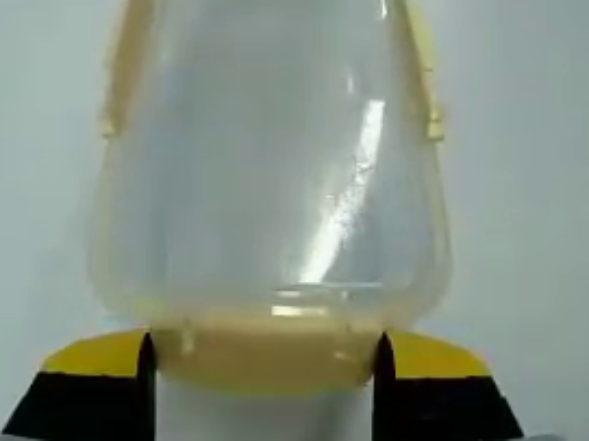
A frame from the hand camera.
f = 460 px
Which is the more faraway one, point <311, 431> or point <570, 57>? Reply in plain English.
Point <570, 57> is more distant.
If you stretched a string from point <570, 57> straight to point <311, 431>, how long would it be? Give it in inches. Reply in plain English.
I get 10.5 inches.
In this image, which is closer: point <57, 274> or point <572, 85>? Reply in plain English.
Point <57, 274> is the nearer one.
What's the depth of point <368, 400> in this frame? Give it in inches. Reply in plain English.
Somewhere near 7.3 inches.
